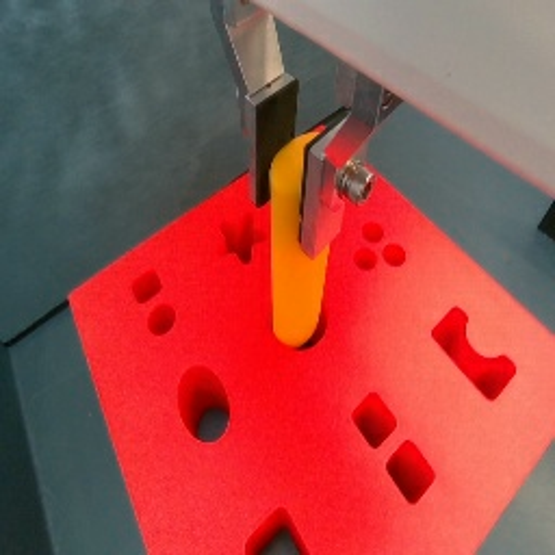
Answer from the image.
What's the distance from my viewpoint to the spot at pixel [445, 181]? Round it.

0.33 m.

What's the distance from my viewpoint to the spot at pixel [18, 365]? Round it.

0.27 m.

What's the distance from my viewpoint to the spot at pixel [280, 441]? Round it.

0.18 m.

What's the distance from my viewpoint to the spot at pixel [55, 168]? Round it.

0.28 m.

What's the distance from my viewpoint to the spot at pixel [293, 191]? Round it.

0.14 m.

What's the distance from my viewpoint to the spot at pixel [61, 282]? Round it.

0.28 m.

